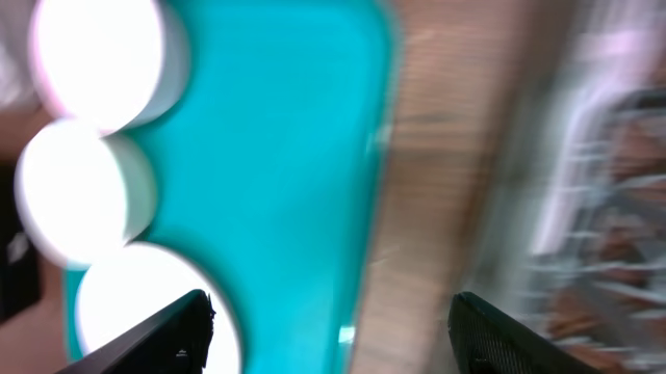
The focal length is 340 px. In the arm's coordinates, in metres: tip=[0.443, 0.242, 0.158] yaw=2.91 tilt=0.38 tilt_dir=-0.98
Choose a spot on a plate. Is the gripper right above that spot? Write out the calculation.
Plate: pixel (135, 312)
Going straight down, the gripper lands at: (392, 197)
Gap right in the image ≈ -0.252 m
Gap up in the image ≈ -0.138 m
Image right, in the arm's axes = (cos(yaw), sin(yaw)) = (cos(2.91), sin(2.91)) = (-0.973, 0.230)
Image up, in the arm's axes = (-sin(yaw), cos(yaw)) = (-0.230, -0.973)
Move = gap right × image right + gap up × image up = -0.252 × (-0.973, 0.230) + (-0.138) × (-0.230, -0.973) = (0.277, 0.076) m
Target = tip + move = (0.443, 0.242) + (0.277, 0.076) = (0.720, 0.318) m
Length of the move = √(0.277² + 0.076²) = 0.287 m
Lined up (within 0.02 m)? 0.287 ≥ 0.02, so no
